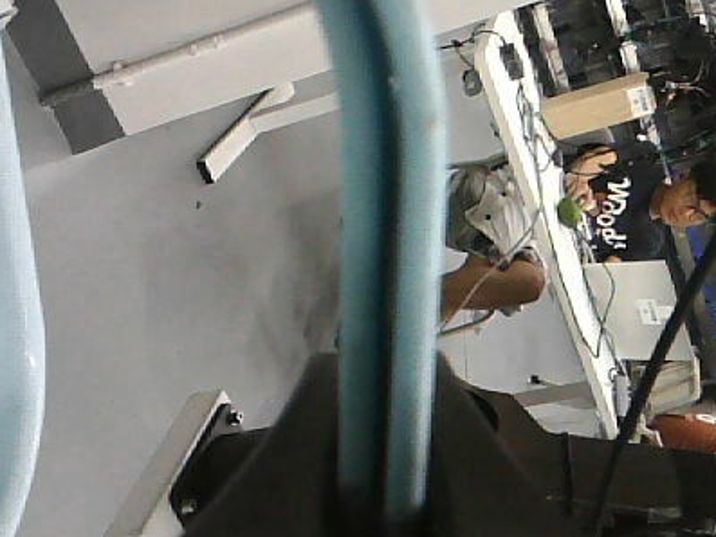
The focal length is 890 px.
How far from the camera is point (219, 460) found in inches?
21.58

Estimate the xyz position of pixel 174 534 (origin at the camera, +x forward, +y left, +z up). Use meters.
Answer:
(0.502, 0.099, -0.143)

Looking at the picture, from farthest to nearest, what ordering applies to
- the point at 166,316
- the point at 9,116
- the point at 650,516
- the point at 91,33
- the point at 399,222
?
the point at 166,316 → the point at 91,33 → the point at 650,516 → the point at 9,116 → the point at 399,222

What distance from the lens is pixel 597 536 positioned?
45.3 centimetres

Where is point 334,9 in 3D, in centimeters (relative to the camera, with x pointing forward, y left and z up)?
(7.9, 0.2, 2.4)

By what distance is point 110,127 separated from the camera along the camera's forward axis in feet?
5.439

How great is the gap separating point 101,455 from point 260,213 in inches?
35.09

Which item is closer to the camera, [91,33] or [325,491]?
[325,491]

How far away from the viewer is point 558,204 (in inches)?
86.36

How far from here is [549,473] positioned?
1.566ft

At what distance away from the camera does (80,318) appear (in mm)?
1635

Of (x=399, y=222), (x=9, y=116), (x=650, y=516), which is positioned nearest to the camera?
(x=399, y=222)

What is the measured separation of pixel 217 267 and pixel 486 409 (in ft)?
5.464

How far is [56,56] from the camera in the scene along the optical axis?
1571 mm

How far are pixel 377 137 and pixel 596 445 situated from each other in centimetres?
43.9

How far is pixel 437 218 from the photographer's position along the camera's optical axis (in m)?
0.083

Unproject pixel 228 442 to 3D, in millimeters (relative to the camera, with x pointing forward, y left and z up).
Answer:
(561, 79, -106)

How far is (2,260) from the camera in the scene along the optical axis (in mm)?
244

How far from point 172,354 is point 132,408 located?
178 mm

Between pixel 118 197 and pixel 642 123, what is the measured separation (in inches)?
52.69

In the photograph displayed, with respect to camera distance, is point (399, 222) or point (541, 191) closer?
point (399, 222)

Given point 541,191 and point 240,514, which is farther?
point 541,191
